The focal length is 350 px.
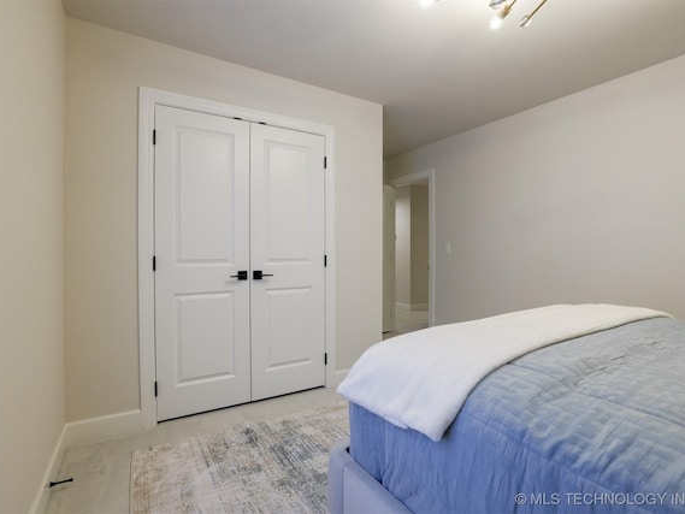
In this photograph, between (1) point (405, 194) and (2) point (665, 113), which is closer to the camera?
(2) point (665, 113)

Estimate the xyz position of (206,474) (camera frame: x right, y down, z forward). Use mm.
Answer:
(-647, 1038, 1671)

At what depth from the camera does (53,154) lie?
1.75 meters

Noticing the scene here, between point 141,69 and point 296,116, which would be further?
point 296,116

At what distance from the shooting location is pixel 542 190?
3107mm

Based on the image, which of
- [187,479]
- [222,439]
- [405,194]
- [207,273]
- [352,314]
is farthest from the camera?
[405,194]

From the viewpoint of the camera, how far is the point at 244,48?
2.26 m

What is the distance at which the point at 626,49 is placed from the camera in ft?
7.32

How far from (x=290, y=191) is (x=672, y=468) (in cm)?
246

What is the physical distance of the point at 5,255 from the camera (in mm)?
1118

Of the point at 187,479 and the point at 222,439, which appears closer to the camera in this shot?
the point at 187,479

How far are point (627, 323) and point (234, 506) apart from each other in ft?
6.14

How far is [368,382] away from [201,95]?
7.21 ft

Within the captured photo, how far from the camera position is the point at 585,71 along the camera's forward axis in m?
2.50

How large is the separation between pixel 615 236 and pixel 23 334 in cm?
355

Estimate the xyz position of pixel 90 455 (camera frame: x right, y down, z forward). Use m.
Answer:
(-1.34, 1.06, 1.89)

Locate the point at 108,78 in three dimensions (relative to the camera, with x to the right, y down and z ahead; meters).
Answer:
(-1.38, -1.06, 2.09)

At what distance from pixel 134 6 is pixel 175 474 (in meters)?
2.42

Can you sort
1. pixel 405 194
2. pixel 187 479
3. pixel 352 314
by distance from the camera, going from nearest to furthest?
pixel 187 479 → pixel 352 314 → pixel 405 194

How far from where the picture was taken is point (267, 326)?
259 centimetres

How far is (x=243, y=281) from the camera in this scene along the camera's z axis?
2.50 meters

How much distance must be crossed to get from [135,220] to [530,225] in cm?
320

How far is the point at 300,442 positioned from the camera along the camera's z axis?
195 cm
